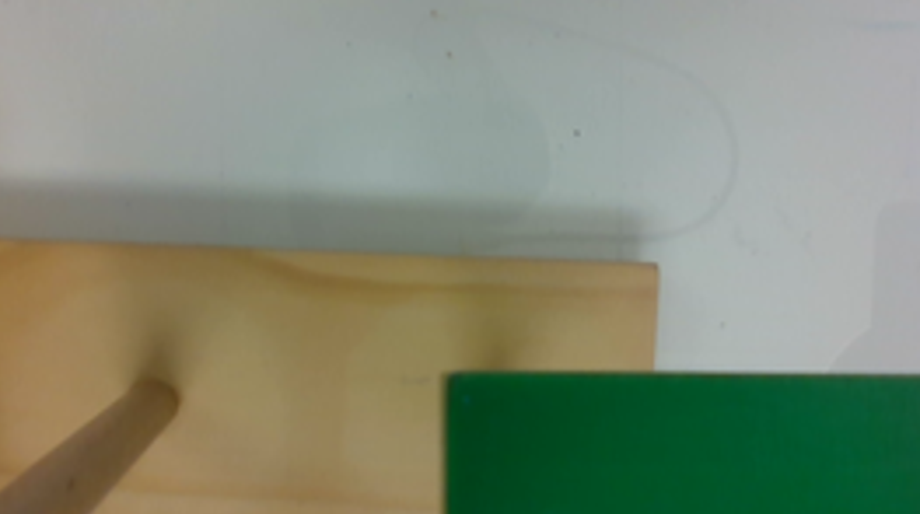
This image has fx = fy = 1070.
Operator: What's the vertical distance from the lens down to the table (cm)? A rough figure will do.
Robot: The camera is 31 cm above the table.
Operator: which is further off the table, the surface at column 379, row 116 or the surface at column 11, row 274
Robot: The one that's higher is the surface at column 11, row 274.
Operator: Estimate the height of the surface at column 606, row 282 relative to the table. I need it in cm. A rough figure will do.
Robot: Measured up from the table, the surface at column 606, row 282 is at 2 cm.
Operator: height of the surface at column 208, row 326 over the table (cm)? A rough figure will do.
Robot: Measured up from the table, the surface at column 208, row 326 is at 2 cm.
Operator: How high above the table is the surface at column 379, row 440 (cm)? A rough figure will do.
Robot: Measured up from the table, the surface at column 379, row 440 is at 2 cm.
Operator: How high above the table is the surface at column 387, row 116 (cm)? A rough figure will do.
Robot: The surface at column 387, row 116 is 0 cm above the table.
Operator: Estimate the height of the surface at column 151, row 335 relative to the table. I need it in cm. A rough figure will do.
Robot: Relative to the table, the height of the surface at column 151, row 335 is 2 cm.
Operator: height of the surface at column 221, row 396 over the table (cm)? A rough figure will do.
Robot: Measured up from the table, the surface at column 221, row 396 is at 2 cm.
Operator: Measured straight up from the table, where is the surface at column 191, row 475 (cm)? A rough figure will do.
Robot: Measured up from the table, the surface at column 191, row 475 is at 2 cm.
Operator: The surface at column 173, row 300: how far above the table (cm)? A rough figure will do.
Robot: Measured up from the table, the surface at column 173, row 300 is at 2 cm.
